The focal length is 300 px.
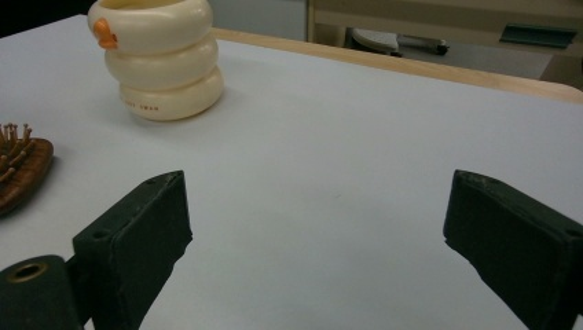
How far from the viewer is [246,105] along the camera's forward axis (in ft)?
1.017

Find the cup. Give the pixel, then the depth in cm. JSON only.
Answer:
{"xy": [161, 58], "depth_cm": 24.8}

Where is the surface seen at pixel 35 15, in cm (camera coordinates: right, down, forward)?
(-101.9, -59.5, 118.6)

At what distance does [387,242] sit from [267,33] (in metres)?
1.532

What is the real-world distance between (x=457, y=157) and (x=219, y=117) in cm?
21.6

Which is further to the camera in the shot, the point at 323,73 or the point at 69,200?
the point at 323,73

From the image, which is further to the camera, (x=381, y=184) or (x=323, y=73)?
(x=323, y=73)

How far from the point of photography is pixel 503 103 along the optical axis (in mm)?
303

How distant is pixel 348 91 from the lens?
1.074 feet

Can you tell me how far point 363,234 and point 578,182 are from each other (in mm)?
171

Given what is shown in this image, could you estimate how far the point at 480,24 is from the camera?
45.32 inches

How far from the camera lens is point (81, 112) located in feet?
1.006

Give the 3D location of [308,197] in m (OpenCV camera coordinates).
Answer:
(0.013, 0.023, 0.215)

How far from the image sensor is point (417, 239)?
186 mm

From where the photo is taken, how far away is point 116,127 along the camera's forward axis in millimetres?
285

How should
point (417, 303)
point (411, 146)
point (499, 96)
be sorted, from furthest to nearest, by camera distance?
1. point (499, 96)
2. point (411, 146)
3. point (417, 303)

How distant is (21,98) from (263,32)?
1354 mm

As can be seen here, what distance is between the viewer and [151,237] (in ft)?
0.240
